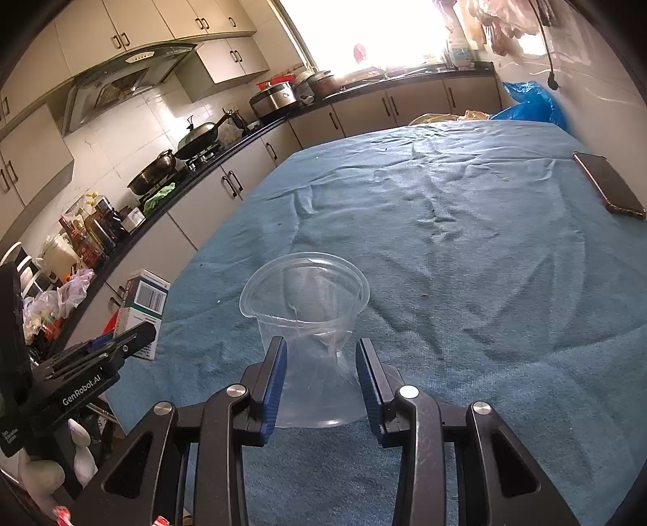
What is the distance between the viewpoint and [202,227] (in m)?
1.031

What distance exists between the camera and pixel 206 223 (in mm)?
1046

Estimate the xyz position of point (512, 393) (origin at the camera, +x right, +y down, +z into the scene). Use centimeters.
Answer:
(10.7, 6.3, 9.6)

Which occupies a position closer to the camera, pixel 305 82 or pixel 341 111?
pixel 341 111

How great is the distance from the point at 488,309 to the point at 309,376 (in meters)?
0.126

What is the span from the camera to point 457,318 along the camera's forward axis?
0.145 m

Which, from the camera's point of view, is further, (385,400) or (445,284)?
(445,284)

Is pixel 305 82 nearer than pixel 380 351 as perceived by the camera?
No

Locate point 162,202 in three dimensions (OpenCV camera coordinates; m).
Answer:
(-0.666, -0.328, 0.865)

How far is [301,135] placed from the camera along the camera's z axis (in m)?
1.562

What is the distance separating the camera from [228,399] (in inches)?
2.83

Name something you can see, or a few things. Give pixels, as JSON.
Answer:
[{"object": "crushed clear plastic cup", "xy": [307, 312]}]

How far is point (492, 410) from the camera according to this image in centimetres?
6.0

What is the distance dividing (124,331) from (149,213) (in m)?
0.928

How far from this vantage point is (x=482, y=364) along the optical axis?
0.383 ft

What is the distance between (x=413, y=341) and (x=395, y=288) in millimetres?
49

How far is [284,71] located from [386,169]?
212.4 cm

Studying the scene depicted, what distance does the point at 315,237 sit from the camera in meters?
0.277
